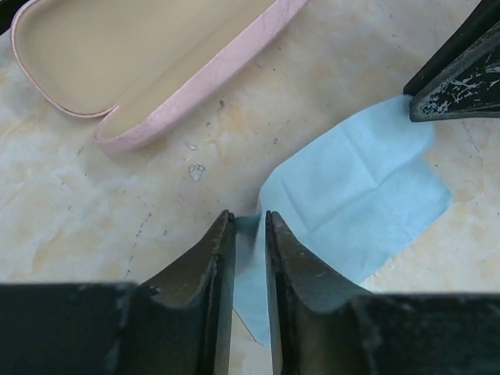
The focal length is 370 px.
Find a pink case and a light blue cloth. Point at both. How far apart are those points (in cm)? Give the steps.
Pink case: at (135, 36), depth ≈ 20.9 cm
Light blue cloth: at (356, 194), depth ≈ 19.7 cm
Offset across the image ≈ 14.9 cm
Depth offset = 20.9 - 19.7 = 1.2 cm
Distance = √(offset across the image² + depth offset²) = √(14.9² + 1.2²) = 14.9 cm
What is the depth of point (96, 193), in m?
0.189
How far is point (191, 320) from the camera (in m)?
0.049
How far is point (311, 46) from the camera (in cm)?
23.8
